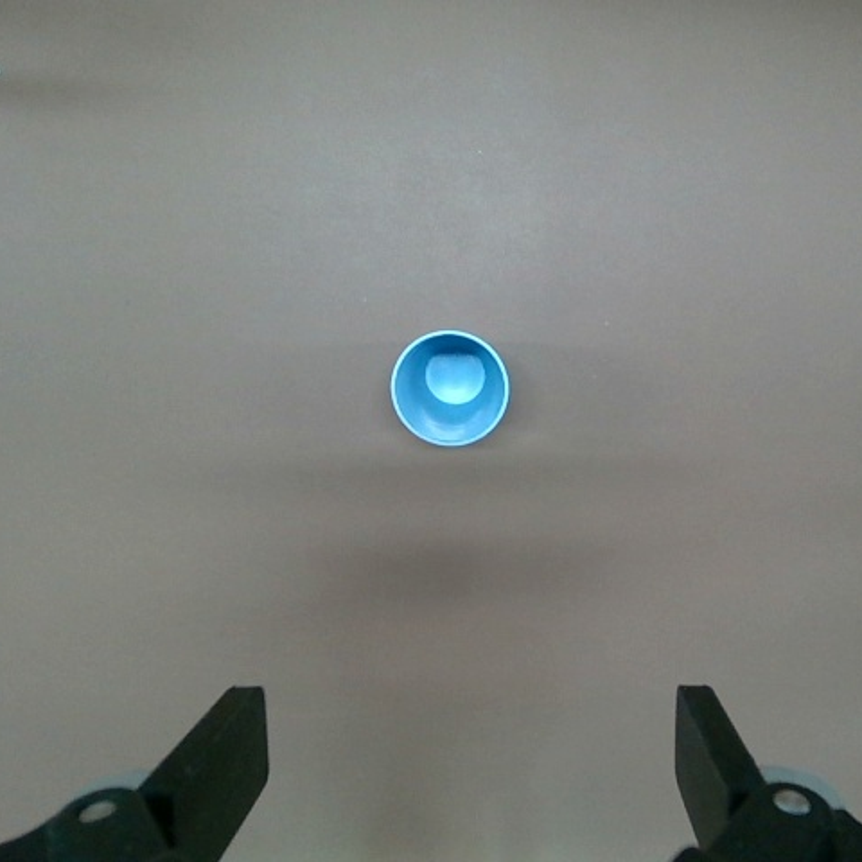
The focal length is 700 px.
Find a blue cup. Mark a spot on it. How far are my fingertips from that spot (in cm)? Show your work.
Where the fingertips would meet: at (473, 701), depth ≈ 16.4 cm
Blue cup: at (449, 378), depth ≈ 55.8 cm
Forward = object depth - fingertip depth = 55.8 - 16.4 = 39.4 cm
Right of the fingertips ≈ -4.4 cm
Down from the fingertips ≈ -11.1 cm
Distance = sqrt(forward^2 + right^2 + down^2) = sqrt(39.4^2 + (-4.4)^2 + (-11.1)^2) = 41.2 cm
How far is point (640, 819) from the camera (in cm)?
66.4
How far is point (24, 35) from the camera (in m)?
0.503
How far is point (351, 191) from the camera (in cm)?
53.8
